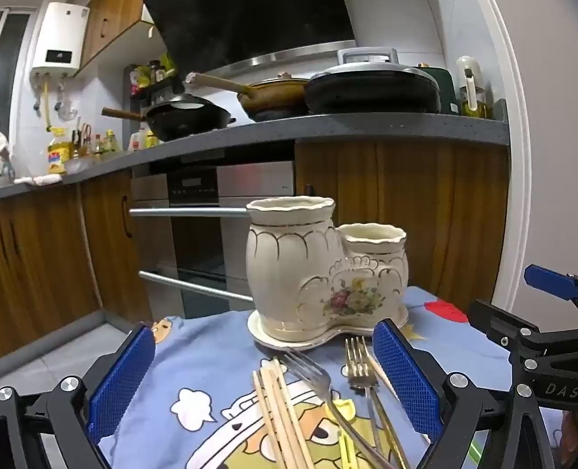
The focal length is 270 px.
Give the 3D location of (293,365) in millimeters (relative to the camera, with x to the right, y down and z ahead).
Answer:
(6, 129, 247)

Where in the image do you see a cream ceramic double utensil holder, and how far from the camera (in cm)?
(326, 271), 23.7 cm

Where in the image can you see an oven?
(212,222)

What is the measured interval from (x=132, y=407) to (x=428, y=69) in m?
1.01

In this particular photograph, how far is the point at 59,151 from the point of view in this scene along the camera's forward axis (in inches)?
42.52

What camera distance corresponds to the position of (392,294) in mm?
255

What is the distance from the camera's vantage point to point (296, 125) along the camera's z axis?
505 mm

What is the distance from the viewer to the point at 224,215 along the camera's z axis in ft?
1.96

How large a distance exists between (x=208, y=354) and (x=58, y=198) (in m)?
1.16

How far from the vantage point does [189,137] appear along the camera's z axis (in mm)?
613

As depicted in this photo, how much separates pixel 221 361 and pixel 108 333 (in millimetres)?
1197

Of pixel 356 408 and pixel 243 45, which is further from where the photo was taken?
pixel 243 45

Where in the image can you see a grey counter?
(309,130)

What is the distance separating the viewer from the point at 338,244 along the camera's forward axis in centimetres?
25.4

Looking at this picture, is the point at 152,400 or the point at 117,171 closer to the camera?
the point at 152,400

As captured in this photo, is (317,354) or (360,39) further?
(360,39)

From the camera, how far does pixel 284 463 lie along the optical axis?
0.449ft

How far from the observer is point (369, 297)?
0.832 feet

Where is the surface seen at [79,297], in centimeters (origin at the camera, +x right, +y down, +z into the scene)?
(-100.1, 29.2, 99.3)

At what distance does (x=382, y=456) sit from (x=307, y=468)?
0.05 m
